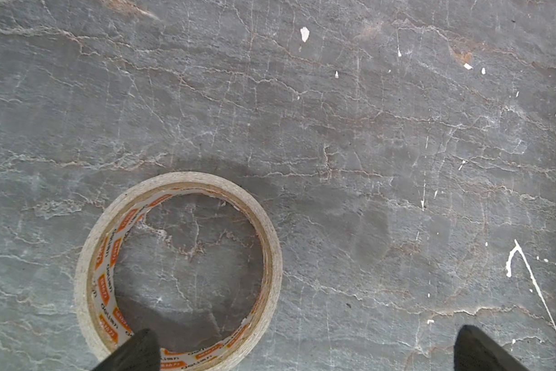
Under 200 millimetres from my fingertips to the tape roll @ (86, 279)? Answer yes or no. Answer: Yes.
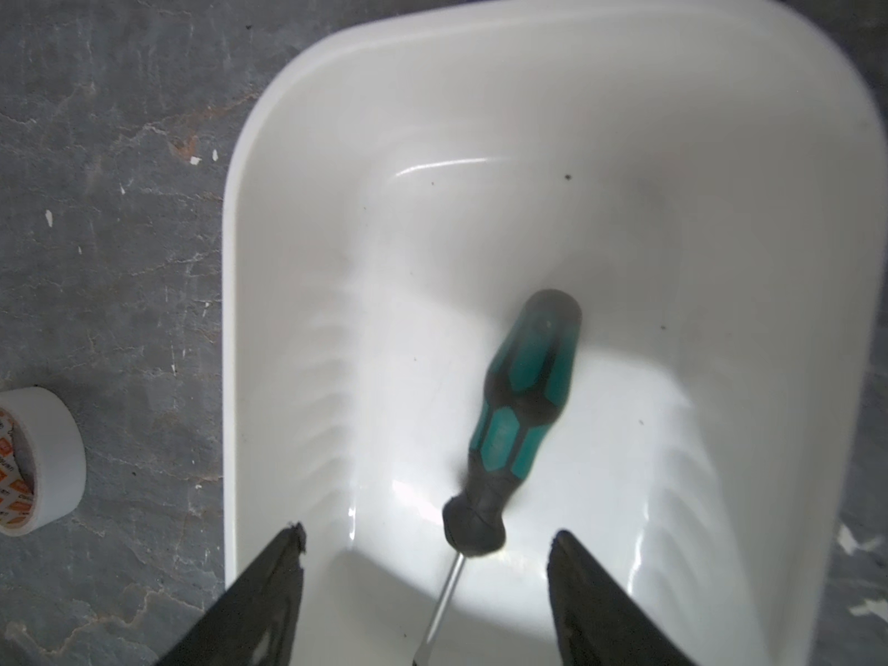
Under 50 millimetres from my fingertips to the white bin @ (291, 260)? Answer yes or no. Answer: No.
